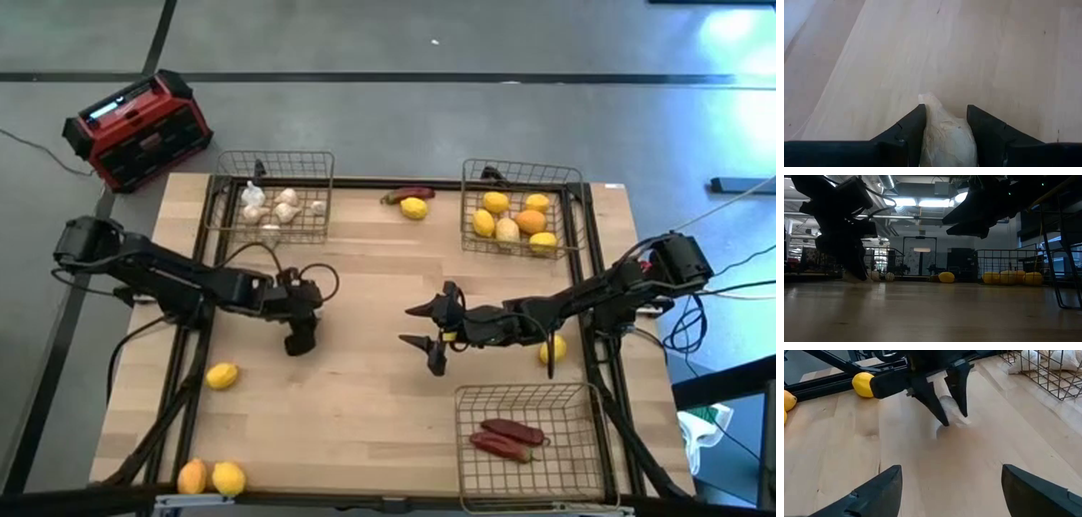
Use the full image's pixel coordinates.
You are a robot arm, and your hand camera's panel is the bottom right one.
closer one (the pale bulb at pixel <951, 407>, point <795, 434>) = The pale bulb at pixel <951, 407>.
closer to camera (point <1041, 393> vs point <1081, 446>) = Point <1081, 446>.
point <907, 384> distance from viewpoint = 11.0in.
